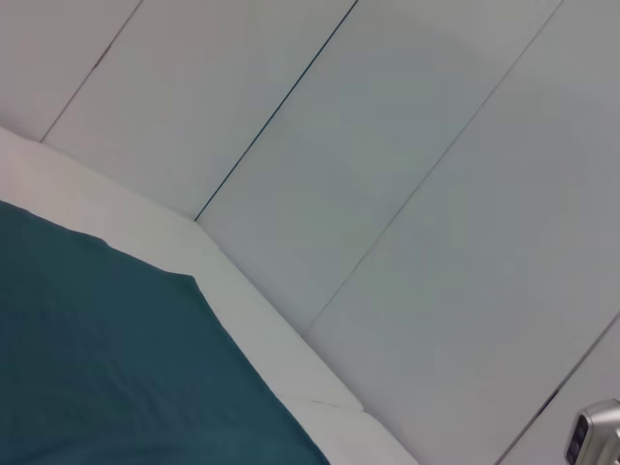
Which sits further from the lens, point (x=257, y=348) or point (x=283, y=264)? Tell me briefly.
Point (x=283, y=264).
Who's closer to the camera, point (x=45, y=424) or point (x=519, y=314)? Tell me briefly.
The nearer one is point (x=45, y=424).
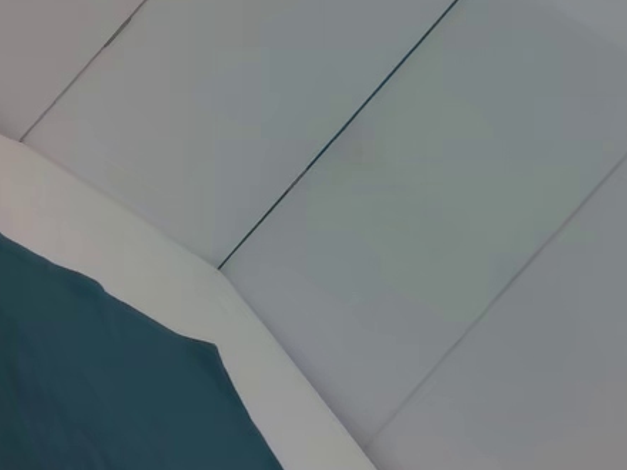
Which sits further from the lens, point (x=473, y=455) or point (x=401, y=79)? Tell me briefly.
Point (x=401, y=79).
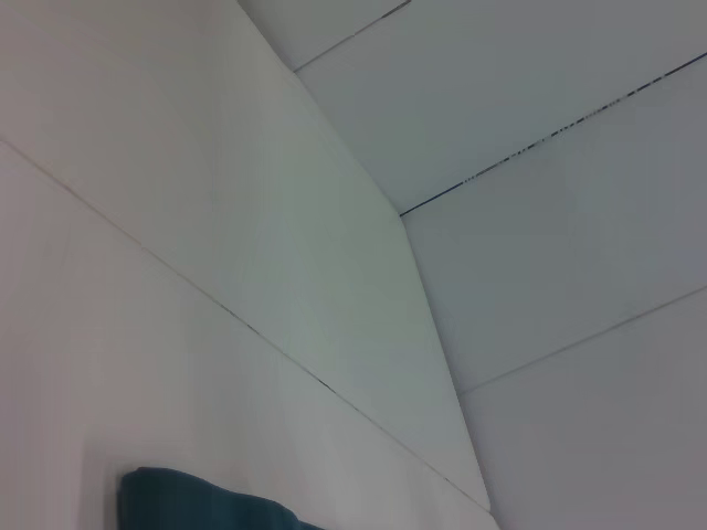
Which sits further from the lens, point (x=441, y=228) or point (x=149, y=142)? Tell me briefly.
Point (x=441, y=228).
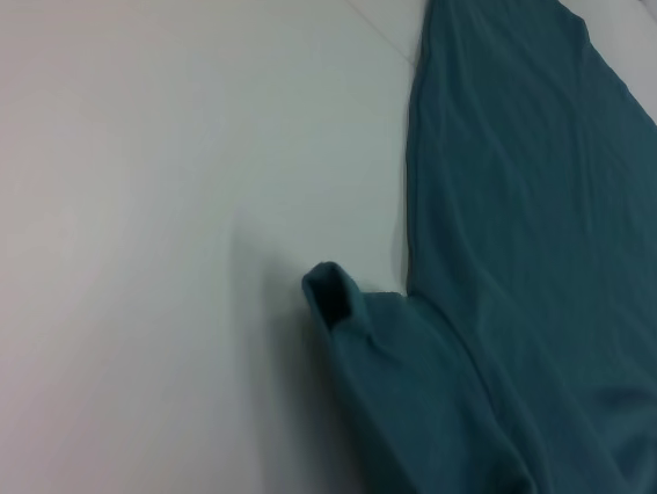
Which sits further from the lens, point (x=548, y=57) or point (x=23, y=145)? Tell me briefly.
Point (x=548, y=57).
